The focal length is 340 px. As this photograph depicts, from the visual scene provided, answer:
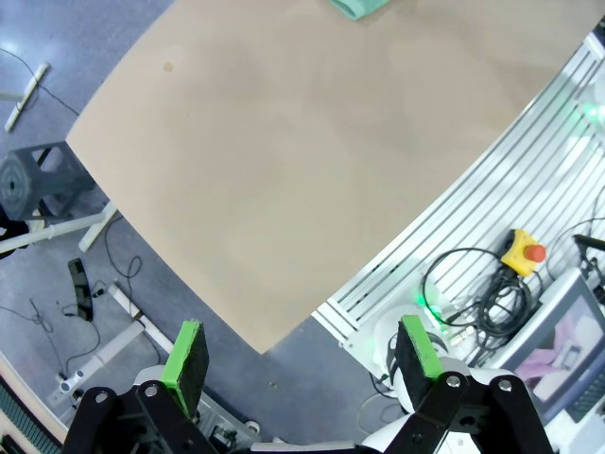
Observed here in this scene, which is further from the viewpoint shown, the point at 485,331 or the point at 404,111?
the point at 485,331

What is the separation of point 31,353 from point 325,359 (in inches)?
81.14

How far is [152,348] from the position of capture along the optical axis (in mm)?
1639

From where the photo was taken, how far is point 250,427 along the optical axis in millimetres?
1658

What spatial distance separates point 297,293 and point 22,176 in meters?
1.36

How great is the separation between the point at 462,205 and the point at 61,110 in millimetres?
1928

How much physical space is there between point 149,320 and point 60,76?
4.765 ft

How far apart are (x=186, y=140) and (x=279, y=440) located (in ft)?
5.73

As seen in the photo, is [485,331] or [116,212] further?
[116,212]

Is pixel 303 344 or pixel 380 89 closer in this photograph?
pixel 380 89

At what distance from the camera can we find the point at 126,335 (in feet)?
4.69

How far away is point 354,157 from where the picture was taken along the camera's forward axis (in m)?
0.54

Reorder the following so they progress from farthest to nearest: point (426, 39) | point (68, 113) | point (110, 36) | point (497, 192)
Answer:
point (68, 113), point (110, 36), point (497, 192), point (426, 39)

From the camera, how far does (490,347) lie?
2.276 ft

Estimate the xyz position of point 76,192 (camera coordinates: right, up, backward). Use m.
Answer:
(-1.170, 0.211, -1.507)

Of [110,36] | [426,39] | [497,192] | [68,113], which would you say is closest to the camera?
[426,39]

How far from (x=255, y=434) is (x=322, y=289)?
4.694ft

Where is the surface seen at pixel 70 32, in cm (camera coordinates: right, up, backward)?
(-130.7, 113.4, -137.7)

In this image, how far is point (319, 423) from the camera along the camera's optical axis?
1657 mm

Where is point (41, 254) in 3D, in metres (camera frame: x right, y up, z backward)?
(-1.555, -0.130, -1.630)

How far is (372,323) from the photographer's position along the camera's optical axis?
0.73 metres

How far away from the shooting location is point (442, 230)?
0.69m

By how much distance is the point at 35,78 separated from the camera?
1.41 m
